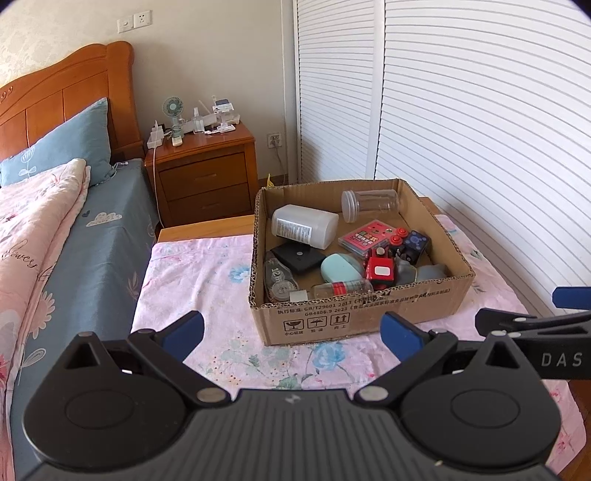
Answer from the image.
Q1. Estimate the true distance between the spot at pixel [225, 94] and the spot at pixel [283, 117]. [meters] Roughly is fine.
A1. Approximately 0.4 m

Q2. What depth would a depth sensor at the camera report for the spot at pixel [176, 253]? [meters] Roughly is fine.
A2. Approximately 0.4 m

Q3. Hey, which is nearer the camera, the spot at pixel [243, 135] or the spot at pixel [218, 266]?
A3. The spot at pixel [218, 266]

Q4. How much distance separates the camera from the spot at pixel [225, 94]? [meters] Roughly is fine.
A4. Approximately 1.2 m

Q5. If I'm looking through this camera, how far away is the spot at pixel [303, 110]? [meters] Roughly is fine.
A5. Approximately 1.3 m

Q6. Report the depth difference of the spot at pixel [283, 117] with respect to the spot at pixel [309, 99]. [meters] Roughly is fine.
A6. Approximately 0.2 m

